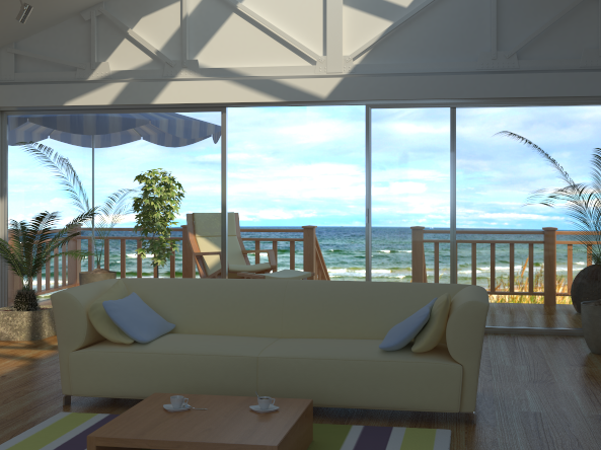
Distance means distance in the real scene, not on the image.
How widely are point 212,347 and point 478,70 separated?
12.6ft

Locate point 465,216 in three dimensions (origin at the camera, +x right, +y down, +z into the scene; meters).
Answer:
(1.42, -0.07, 7.70)

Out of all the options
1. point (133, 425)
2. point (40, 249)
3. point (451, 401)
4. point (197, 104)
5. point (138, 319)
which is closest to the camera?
point (133, 425)

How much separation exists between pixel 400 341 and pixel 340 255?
9.80 m

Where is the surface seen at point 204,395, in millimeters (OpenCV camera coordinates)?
(-471, 835, 4441)

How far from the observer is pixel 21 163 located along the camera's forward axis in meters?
8.51

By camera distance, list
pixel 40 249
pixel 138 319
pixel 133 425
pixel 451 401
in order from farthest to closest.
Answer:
1. pixel 40 249
2. pixel 138 319
3. pixel 451 401
4. pixel 133 425

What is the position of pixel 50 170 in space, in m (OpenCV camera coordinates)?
(-2.35, -0.51, 8.46)

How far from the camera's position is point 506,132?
25.0 ft

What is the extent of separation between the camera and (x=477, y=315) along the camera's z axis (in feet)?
15.3

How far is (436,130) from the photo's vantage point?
304 inches

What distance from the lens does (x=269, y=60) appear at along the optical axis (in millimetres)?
8001

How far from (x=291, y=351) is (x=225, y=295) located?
0.86 m

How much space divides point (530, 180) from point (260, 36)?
2.68 metres

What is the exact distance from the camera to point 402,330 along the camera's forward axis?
4.79 meters

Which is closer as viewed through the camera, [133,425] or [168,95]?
[133,425]

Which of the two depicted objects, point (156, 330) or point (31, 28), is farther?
point (31, 28)

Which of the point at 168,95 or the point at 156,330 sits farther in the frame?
the point at 168,95

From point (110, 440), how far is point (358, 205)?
1098 centimetres

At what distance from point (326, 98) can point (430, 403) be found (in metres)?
3.76

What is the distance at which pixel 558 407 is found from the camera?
5054mm

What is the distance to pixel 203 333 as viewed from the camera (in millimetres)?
5553

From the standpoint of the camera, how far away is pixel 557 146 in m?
7.53
